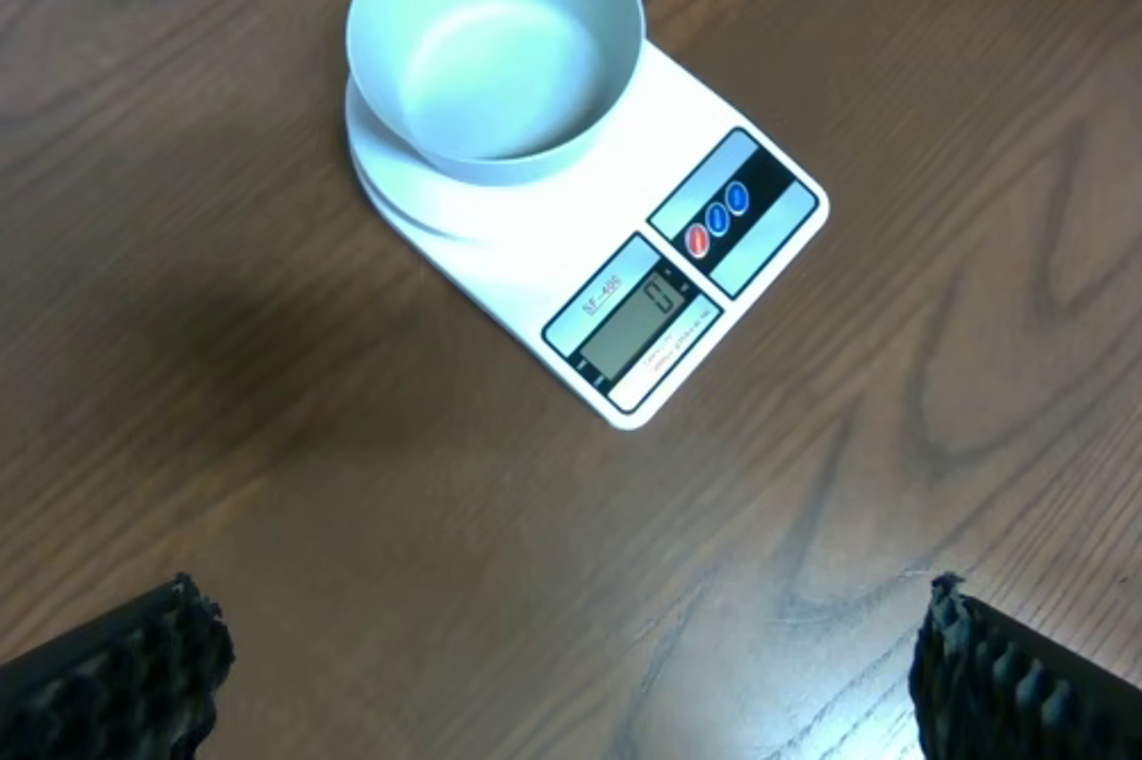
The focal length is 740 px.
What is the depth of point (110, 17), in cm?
39.5
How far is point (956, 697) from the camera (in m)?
0.09
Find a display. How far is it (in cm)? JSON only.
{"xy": [651, 306], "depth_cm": 33.9}
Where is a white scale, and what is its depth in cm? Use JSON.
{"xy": [622, 255], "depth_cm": 34.0}
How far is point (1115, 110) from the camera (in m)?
0.38
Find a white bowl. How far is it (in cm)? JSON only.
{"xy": [494, 46], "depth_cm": 34.3}
